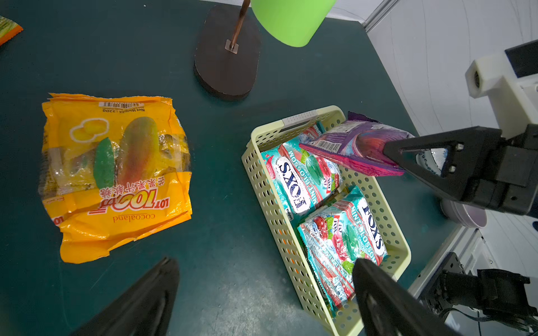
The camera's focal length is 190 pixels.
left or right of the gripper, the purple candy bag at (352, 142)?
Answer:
right
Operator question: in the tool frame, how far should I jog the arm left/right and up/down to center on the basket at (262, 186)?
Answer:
0.5 centimeters left; 7.6 centimeters down
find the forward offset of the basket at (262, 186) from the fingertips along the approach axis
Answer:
~18.4 centimeters
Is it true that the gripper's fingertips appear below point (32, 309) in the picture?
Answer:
no
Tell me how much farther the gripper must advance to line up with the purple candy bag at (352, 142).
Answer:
~17.1 centimeters
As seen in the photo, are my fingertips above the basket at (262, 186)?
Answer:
no
